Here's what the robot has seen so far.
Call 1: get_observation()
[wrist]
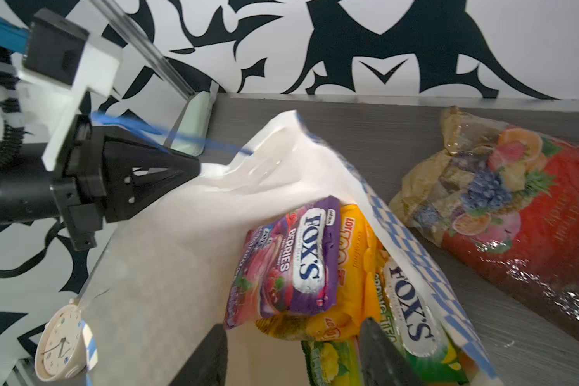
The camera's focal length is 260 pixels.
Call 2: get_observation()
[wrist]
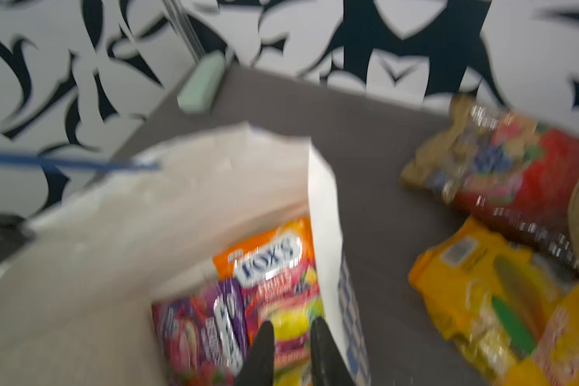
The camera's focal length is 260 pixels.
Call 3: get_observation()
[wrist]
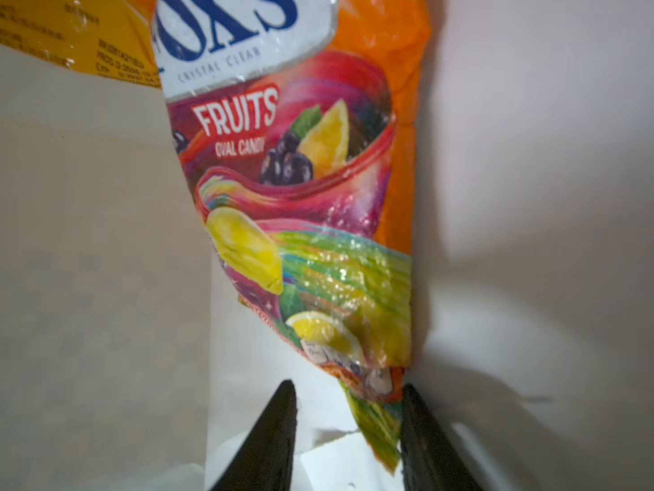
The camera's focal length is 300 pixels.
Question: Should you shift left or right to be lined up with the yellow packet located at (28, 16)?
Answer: Left.

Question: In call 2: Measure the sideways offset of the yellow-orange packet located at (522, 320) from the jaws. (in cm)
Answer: 24.3cm to the right.

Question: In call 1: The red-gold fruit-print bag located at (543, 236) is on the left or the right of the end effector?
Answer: Right.

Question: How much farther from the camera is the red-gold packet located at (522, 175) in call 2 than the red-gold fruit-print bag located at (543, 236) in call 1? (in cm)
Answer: 7.2cm.

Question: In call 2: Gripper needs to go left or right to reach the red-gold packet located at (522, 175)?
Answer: Right.

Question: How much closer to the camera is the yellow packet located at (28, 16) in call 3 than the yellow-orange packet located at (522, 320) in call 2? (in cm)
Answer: 16.3cm.

